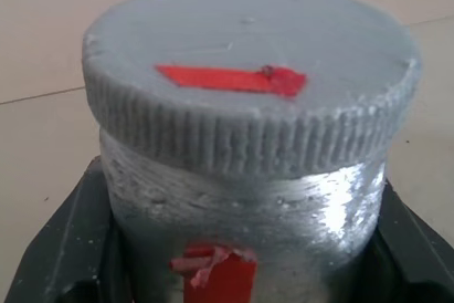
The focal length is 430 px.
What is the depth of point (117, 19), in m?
0.067
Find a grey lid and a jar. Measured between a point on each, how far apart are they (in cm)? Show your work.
Grey lid: at (252, 75), depth ≈ 5.6 cm
Jar: at (268, 208), depth ≈ 5.5 cm
Offset across the image ≈ 1.7 cm
Depth offset = 5.6 - 5.5 = 0.1 cm
Straight-line distance = √(offset across the image² + depth offset²) = √(1.7² + 0.1²) = 1.7 cm
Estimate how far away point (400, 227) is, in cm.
6.7
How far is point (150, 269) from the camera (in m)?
0.066
